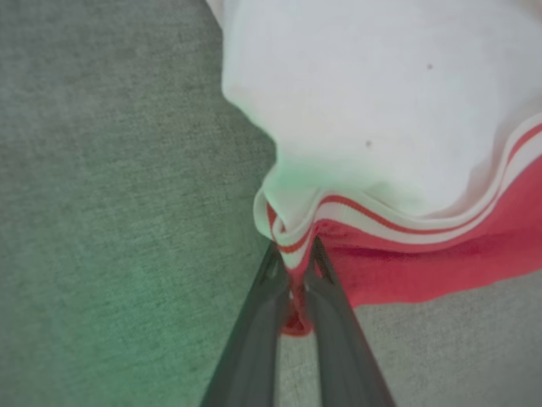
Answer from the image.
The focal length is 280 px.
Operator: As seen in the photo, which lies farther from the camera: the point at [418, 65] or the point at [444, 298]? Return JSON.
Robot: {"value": "point at [444, 298]"}
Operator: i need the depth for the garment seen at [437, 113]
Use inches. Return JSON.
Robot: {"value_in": 4}
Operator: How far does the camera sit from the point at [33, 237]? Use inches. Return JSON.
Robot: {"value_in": 4}
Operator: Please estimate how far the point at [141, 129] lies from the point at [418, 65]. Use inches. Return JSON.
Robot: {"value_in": 4}
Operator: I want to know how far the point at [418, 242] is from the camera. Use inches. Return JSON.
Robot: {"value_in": 4}
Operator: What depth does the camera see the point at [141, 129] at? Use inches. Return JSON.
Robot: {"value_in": 4}
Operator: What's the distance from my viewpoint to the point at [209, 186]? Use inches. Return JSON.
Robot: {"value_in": 4}
